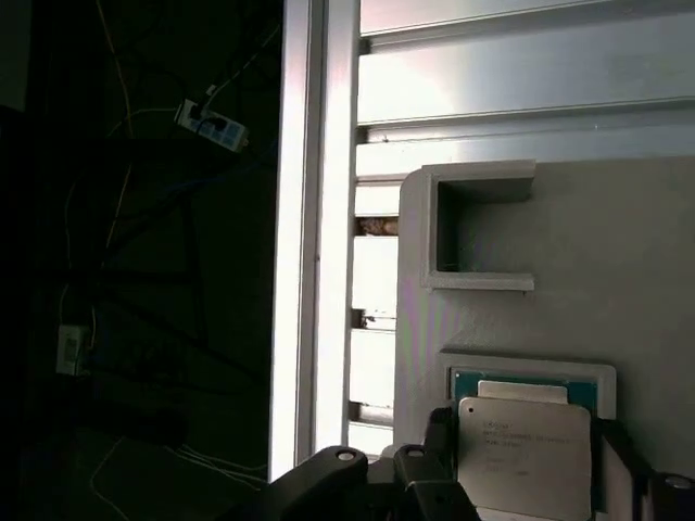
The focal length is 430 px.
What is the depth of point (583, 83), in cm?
12.4
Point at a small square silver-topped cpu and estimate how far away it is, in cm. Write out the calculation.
Position in the image: (525, 450)
Opposite edges: (458, 459), (591, 459)
Size in the image = 591 - 458 = 133 px
Real size ≈ 3.6 cm
Depth = focal length * real size / size in the image = 430 * 3.6 / 133 = 11.6 cm
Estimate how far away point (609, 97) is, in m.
0.122
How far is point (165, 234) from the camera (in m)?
1.021
